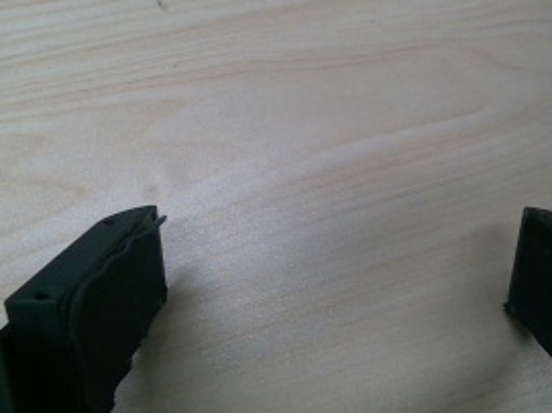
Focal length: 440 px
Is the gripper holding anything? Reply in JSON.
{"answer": "no"}
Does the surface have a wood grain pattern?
Yes, light wood grain
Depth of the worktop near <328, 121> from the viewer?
12.9 centimeters.
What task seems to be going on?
None clear; open gripper over bare surface
